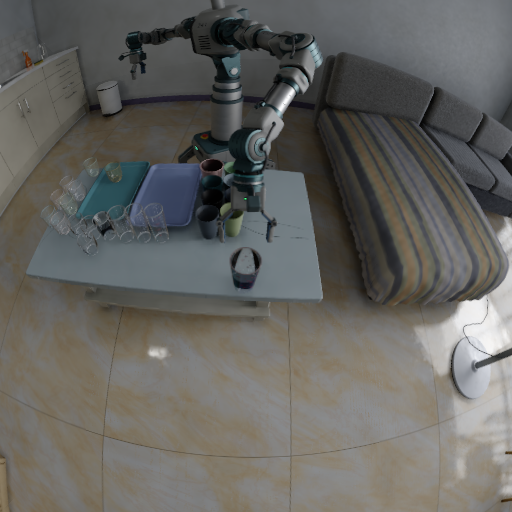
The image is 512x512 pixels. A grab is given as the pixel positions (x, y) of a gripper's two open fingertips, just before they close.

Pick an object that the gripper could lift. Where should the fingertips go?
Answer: [[143, 227], [171, 216]]

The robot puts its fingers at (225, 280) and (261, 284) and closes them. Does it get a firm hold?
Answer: No

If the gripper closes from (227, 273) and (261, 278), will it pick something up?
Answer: Yes

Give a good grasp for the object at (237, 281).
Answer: [[227, 271], [260, 281]]

